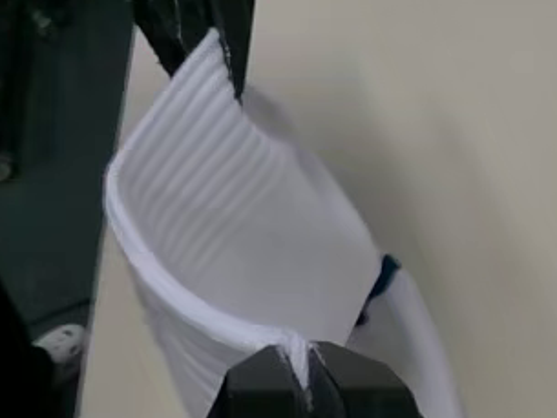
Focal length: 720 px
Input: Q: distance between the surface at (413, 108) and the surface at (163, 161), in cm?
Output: ~21.8 centimeters
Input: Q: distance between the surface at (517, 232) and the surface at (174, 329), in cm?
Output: ~19.3 centimeters
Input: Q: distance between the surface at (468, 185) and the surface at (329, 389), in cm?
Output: ~24.4 centimeters
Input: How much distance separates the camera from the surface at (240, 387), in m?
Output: ~0.074 meters
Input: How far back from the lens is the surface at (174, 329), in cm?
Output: ~12.2 centimeters
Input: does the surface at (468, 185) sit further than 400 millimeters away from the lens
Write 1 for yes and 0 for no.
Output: 0
